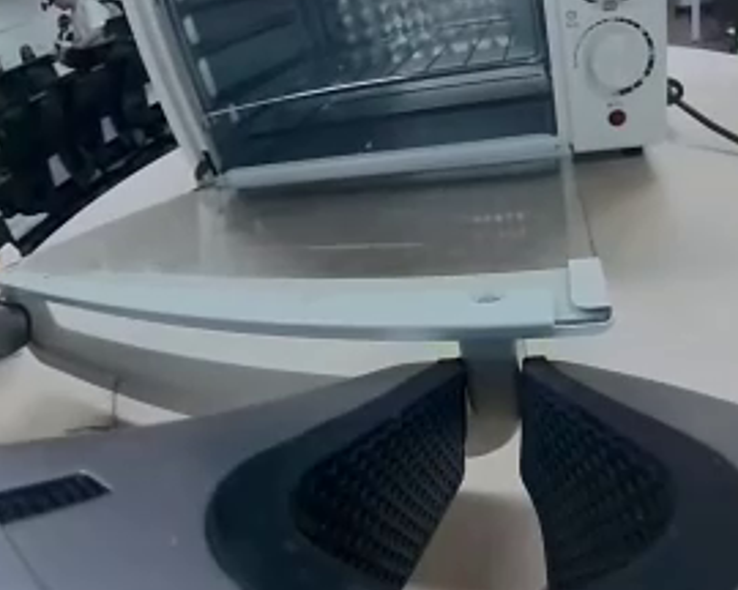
[request] How far is the spot at column 548, row 151 from me, looking through this camera in inches?
[reply] 10.4
[request] Tell me the distance between the camera and the bar at column 293, row 307. [inches]
If it isn't there, say "NOT_FOUND".
[reply] 5.1
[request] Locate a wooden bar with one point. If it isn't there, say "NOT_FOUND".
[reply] NOT_FOUND
[request] please estimate depth for the spot at column 673, row 454
[inches]
[reply] 2.4
